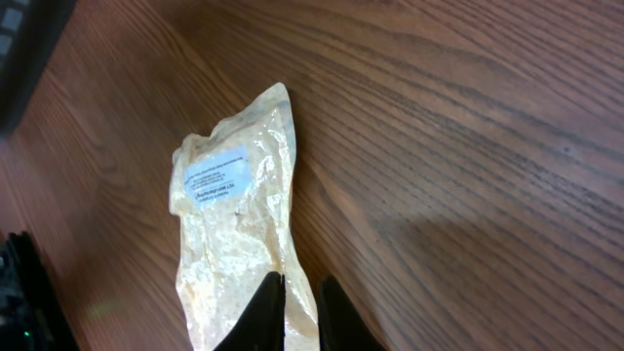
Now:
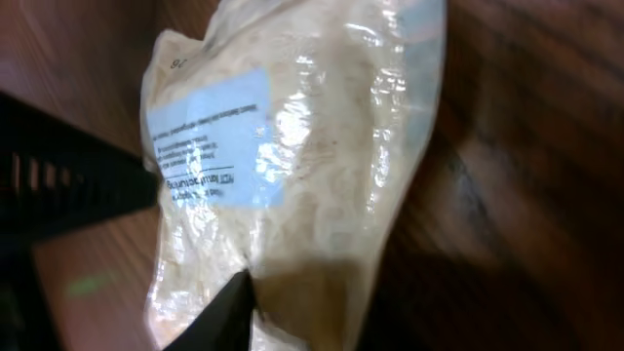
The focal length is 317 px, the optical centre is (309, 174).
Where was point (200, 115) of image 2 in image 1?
[216, 164]
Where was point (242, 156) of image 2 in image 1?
[238, 176]
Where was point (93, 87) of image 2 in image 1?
[133, 159]
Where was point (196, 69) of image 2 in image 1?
[212, 147]
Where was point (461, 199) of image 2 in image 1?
[317, 187]
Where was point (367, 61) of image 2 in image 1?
[276, 141]
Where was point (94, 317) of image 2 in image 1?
[123, 314]
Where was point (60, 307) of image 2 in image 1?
[89, 320]
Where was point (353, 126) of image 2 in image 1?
[273, 163]
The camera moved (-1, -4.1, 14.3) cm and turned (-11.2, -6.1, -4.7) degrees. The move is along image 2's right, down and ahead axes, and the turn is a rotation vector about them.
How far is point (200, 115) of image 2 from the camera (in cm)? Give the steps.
Match in image 1: (216, 164)
Lens distortion: small
With the camera's turn undone = (216, 164) rotated by (11.2, 6.1, 4.7) degrees = (253, 96)
Disparity in x = 253 - 200 = 53 px
Pixels from centre = 253 - 309 = -56 px
Depth = (focal length * move right - pixels from centre * move ahead) / disparity = (317 * (-1) - (-56) * 14.3) / 53 = (-317 - (-800.8)) / 53 = 483.8 / 53 = 9.1 cm
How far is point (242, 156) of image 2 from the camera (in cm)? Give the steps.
Match in image 1: (238, 176)
Lens distortion: small
With the camera's turn undone = (238, 176) rotated by (11.2, 6.1, 4.7) degrees = (274, 109)
Disparity in y = 109 - 156 = -47 px
Pixels from centre = 109 - 174 = -65 px
Depth = (focal length * move down - pixels from centre * move ahead) / disparity = (317 * (-4.1) - (-65) * 14.3) / (-47) = (-1299.7 - (-929.5)) / (-47) = -370.2 / (-47) = 7.9 cm
